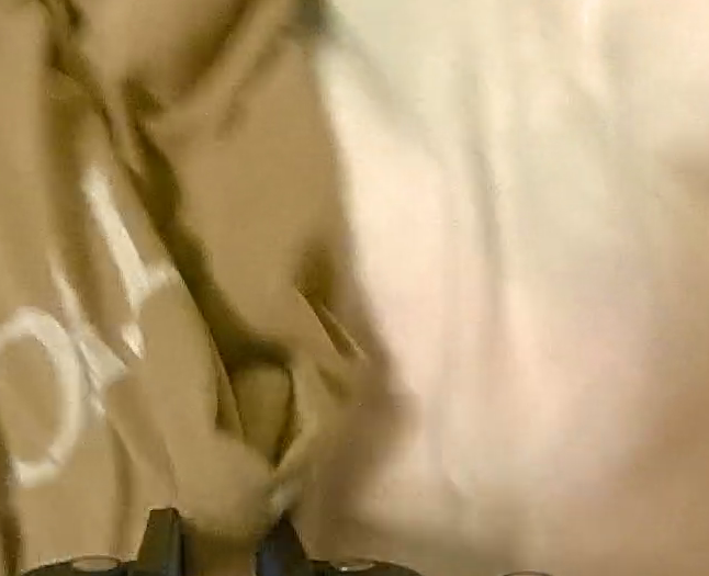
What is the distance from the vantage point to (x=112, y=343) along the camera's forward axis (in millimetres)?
145

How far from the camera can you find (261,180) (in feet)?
0.476

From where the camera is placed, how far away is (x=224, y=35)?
0.525ft

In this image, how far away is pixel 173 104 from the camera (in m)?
0.162

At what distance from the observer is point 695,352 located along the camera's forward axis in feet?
0.320

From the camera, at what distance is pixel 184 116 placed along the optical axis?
16.0 cm

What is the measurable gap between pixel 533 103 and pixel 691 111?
0.026 metres

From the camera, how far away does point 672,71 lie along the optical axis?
10.3 cm

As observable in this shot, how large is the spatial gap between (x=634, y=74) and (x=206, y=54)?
8.8 centimetres

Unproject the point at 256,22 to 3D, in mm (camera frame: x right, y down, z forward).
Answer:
(-18, -53, 156)

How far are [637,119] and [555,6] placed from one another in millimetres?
25

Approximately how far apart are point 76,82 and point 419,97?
3.16 inches

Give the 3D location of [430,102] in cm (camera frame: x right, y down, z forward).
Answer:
(1.3, -3.1, 13.4)

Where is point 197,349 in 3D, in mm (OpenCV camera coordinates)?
(-26, 10, 133)

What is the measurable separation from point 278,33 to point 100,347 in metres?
0.070

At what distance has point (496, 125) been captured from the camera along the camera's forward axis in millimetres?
123

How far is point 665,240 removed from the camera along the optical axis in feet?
0.332
